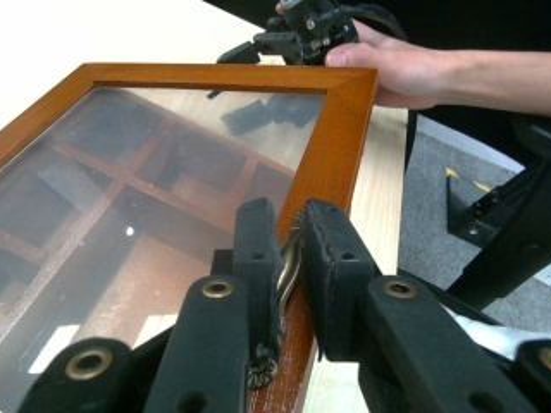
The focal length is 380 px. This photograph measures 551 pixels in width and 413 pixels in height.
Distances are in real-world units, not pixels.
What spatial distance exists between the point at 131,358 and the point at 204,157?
150 mm

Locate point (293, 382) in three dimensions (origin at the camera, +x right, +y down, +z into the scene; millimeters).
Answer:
(4, 41, 86)

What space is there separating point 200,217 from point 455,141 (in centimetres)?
188.3

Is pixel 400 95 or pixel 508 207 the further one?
pixel 508 207

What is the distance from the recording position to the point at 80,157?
0.207 m

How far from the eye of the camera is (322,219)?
0.096 m

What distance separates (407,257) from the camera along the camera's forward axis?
4.318 feet

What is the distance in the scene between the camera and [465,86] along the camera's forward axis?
342mm

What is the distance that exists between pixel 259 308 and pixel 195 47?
38.5cm

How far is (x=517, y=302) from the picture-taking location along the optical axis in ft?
4.468

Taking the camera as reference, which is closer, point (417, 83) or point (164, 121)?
point (164, 121)

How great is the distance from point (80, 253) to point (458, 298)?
20.49 inches

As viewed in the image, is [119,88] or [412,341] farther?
[119,88]

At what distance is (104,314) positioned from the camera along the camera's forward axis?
0.136 m

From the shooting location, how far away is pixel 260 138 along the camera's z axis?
20.4 centimetres

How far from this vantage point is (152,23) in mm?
400

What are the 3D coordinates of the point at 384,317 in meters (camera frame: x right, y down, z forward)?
(0.019, 0.019, 0.067)

